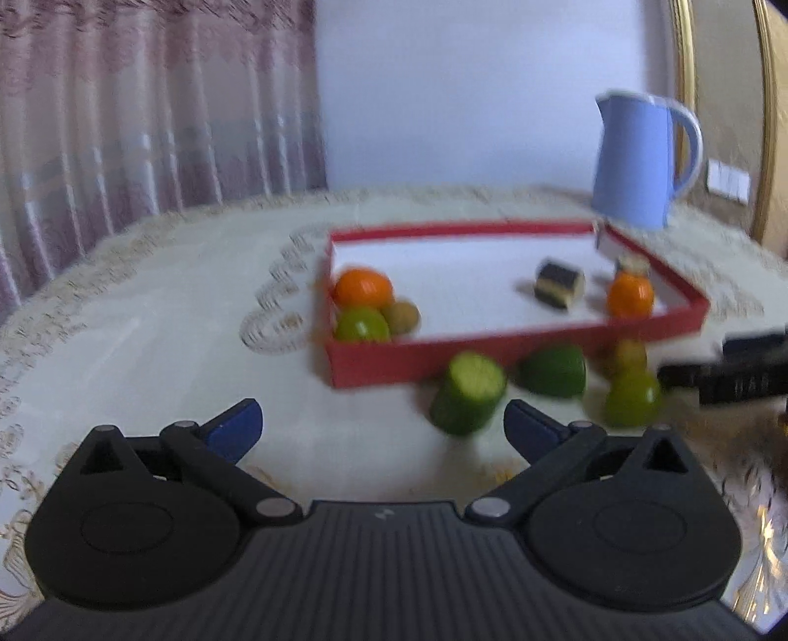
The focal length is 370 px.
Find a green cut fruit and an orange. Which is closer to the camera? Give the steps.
Green cut fruit: pixel (472, 390), depth ≈ 16.4 cm
Orange: pixel (359, 288), depth ≈ 24.7 cm
Depths: 16.4 < 24.7
Closer: green cut fruit
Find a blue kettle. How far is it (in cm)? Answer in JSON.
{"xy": [636, 185], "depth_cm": 47.5}
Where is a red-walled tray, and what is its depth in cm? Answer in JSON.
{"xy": [469, 276], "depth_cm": 32.5}
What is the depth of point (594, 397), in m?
0.191
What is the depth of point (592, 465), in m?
0.077
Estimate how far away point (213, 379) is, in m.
0.217
